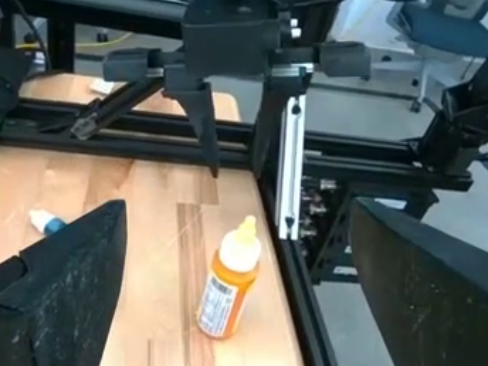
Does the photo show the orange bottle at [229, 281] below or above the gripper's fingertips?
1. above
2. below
2

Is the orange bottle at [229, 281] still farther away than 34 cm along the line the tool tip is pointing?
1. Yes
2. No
2

